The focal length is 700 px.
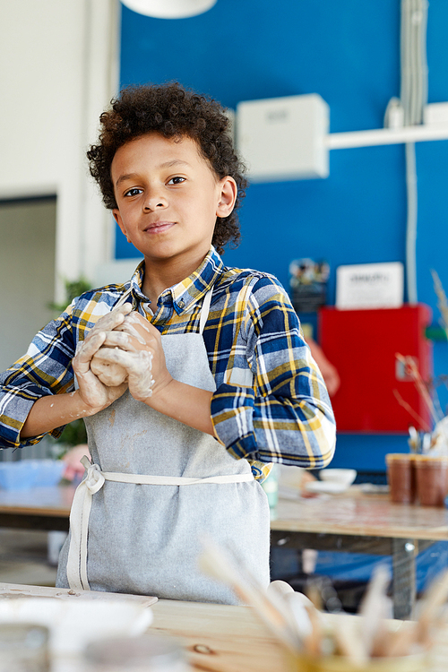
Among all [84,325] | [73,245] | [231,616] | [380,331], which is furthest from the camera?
[73,245]

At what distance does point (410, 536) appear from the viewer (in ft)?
5.23

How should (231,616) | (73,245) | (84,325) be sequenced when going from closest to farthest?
(231,616) < (84,325) < (73,245)

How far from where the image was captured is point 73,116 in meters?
4.38

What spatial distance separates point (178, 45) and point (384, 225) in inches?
69.5

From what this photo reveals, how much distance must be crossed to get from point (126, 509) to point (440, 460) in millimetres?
1397

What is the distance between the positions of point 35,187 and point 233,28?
1.56 m

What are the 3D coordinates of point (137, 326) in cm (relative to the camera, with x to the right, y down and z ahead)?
(-11, -1, 88)

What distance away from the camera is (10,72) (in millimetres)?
4348

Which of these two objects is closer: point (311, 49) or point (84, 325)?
point (84, 325)

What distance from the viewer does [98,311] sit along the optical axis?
1.04 metres

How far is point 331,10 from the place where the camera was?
3.97m

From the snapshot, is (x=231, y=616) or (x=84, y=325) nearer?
(x=231, y=616)

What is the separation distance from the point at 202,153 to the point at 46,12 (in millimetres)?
3918

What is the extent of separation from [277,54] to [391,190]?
109cm

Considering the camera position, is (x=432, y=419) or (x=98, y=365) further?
(x=432, y=419)

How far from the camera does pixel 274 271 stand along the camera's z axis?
13.1ft

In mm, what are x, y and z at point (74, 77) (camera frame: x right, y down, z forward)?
(-942, -1632, 4395)

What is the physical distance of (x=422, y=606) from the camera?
1.46 ft

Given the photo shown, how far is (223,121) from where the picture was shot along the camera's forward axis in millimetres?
1159

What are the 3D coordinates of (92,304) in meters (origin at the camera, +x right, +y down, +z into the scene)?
(-0.20, -0.05, 1.06)

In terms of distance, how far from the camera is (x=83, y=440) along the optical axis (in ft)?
13.5

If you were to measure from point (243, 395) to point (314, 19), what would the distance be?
3.75 meters
